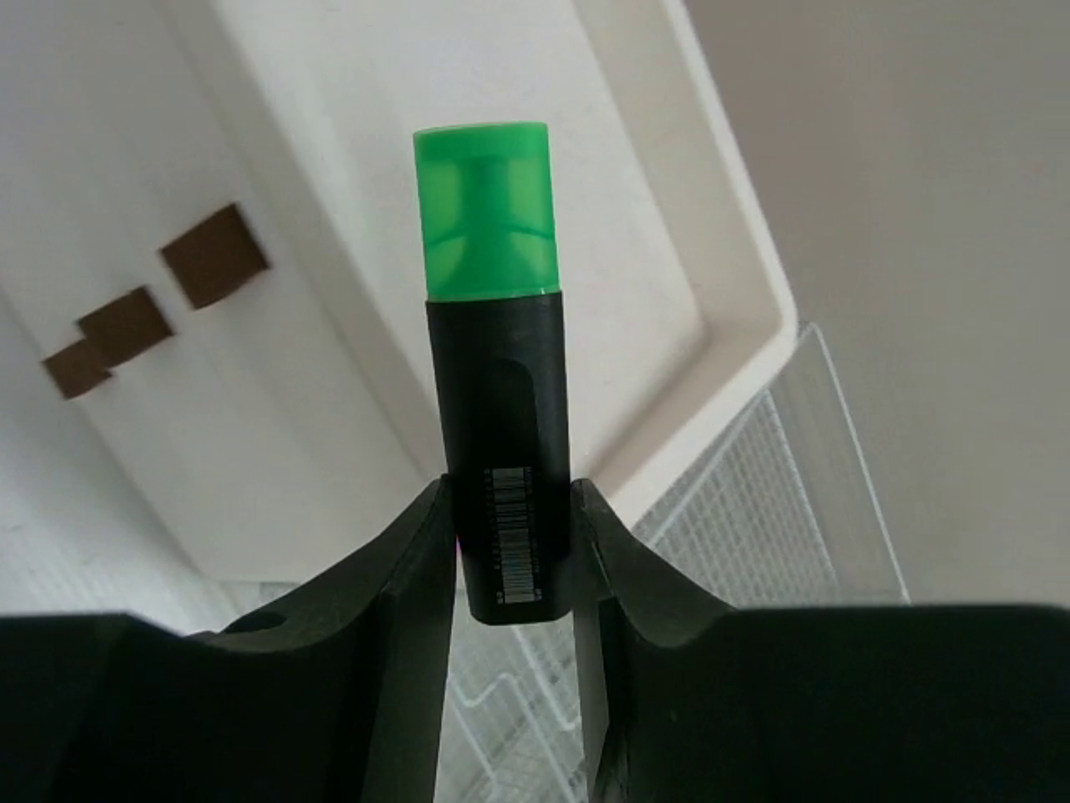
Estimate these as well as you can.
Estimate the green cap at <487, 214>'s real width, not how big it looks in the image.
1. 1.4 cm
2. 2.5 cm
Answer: 2. 2.5 cm
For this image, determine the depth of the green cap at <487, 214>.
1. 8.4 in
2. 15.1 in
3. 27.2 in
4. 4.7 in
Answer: 4. 4.7 in
